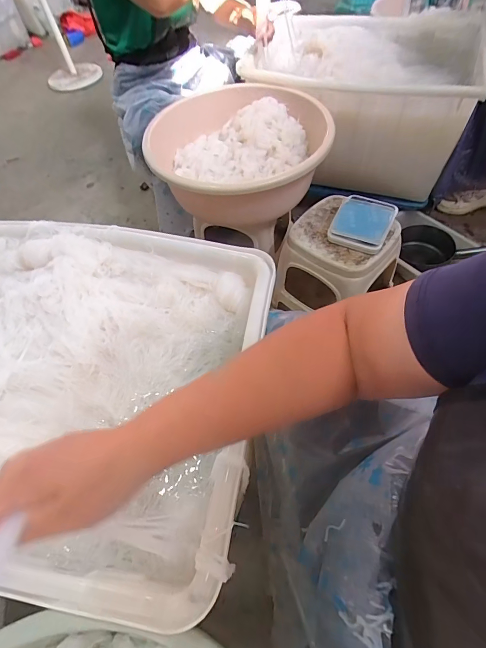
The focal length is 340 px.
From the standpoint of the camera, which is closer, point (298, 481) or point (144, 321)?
point (298, 481)

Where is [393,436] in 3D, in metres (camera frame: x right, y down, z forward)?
(0.185, 0.138, 0.421)

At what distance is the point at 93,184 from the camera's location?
1494 mm

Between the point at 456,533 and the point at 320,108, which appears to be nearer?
the point at 456,533

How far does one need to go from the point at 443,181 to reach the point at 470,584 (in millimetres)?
1249

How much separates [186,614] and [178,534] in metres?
0.074

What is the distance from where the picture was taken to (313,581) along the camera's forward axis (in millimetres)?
429

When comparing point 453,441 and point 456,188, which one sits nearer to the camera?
point 453,441

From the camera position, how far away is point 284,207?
0.869m

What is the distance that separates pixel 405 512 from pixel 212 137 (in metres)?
1.018

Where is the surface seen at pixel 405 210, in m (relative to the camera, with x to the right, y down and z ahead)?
(0.540, -0.378, 1.143)

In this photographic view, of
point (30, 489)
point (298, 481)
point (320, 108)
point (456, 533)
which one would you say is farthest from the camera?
point (320, 108)

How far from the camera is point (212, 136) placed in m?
0.986

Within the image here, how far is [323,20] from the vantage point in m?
1.148

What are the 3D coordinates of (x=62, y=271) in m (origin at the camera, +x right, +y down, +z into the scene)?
(-0.307, -0.090, 0.584)

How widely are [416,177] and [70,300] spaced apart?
3.767 feet

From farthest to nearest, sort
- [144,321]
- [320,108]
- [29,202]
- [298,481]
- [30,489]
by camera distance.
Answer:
[29,202], [320,108], [144,321], [298,481], [30,489]

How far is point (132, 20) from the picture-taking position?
94.3 cm

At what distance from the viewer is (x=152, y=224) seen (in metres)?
1.335

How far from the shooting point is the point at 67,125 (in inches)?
65.23

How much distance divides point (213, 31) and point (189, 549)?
155.7cm

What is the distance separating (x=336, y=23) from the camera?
115.3 centimetres

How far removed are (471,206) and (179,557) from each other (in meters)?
1.387
